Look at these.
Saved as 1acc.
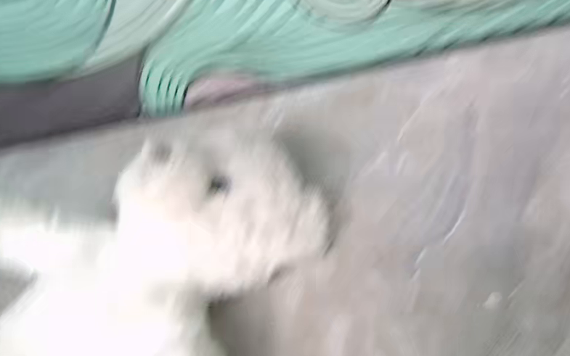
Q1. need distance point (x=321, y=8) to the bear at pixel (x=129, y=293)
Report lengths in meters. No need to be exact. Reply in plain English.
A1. ~0.32 m

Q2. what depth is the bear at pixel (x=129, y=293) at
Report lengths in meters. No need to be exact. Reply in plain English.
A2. 0.33 m or so.

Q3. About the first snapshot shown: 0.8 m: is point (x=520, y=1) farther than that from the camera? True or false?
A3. False.

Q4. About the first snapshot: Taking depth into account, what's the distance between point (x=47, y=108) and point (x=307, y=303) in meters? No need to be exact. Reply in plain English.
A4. About 0.47 m, straight-line.

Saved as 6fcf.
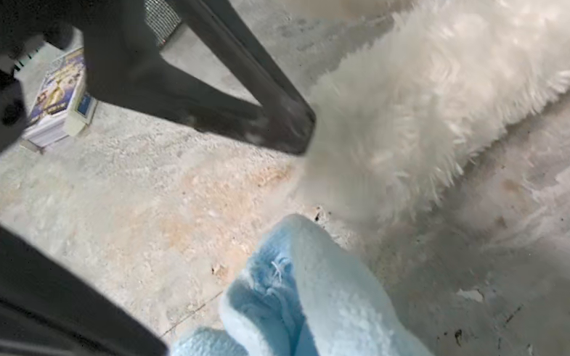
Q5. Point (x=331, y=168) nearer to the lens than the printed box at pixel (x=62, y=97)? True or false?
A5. True.

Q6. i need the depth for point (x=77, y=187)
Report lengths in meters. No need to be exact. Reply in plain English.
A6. Close to 0.42 m.

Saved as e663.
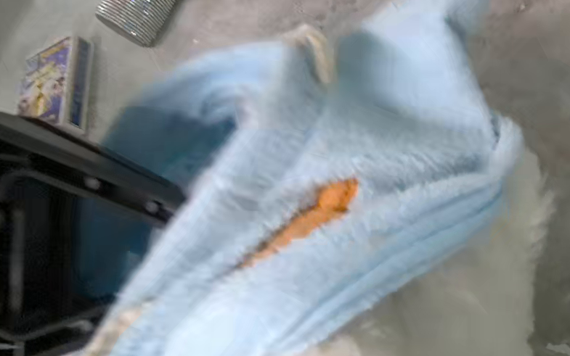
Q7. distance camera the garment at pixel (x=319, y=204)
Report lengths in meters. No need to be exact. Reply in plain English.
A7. Roughly 0.12 m from the viewpoint.

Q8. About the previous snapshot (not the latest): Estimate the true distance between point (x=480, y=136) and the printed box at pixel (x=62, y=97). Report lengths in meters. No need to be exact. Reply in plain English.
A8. That's roughly 0.39 m.

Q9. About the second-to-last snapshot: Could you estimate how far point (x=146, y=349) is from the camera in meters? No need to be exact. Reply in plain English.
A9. 0.10 m.

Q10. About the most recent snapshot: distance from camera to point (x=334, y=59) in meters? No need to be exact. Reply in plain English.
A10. The camera is 0.14 m from point (x=334, y=59).

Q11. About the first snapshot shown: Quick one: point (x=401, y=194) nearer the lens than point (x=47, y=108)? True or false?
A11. True.

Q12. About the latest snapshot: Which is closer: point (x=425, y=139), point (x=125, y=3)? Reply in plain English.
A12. Pretty sure it's point (x=425, y=139).

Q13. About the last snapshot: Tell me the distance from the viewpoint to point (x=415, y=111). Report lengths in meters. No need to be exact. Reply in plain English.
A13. I'd say 0.13 m.

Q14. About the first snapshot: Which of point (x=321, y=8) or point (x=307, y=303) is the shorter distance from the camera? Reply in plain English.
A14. Closer: point (x=307, y=303)

